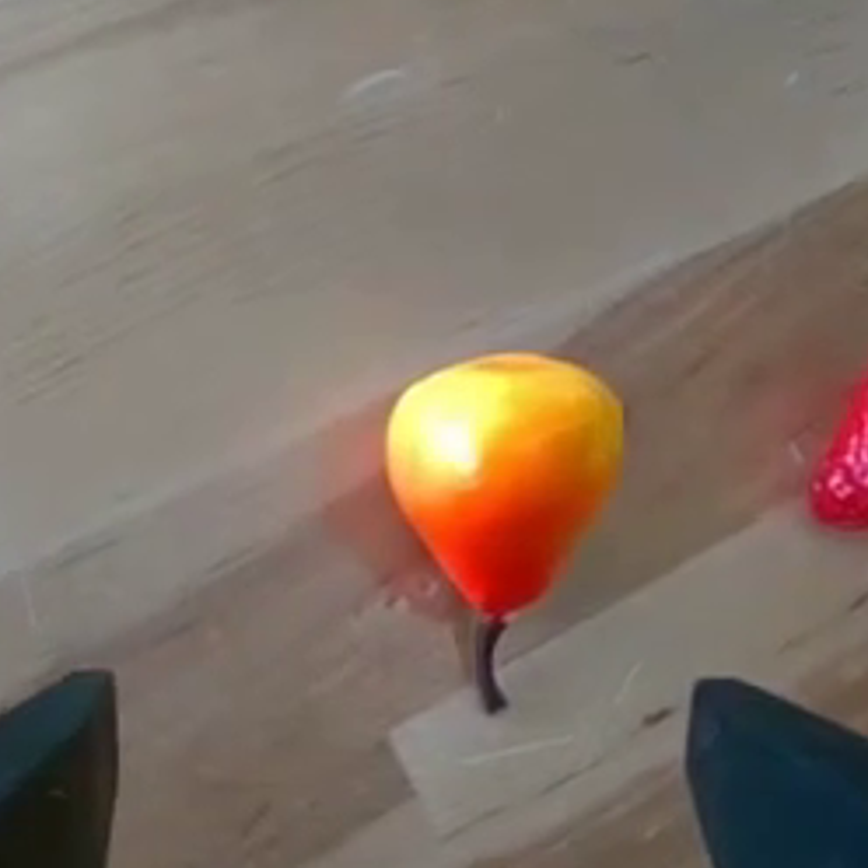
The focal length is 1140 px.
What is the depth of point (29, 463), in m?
0.154
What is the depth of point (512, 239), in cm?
17.8
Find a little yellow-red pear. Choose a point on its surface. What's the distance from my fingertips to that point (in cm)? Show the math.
Where the fingertips would meet: pixel (399, 739), depth ≈ 11.0 cm
Little yellow-red pear: pixel (498, 470), depth ≈ 15.0 cm
Ahead = object depth - fingertip depth = 15.0 - 11.0 = 4.0 cm
Right of the fingertips ≈ 1.7 cm
Down from the fingertips ≈ -2.8 cm
Straight-line distance = √(ahead² + right² + down²) = √(4.0² + 1.7² + (-2.8)²) = 5.2 cm
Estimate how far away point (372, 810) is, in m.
0.162
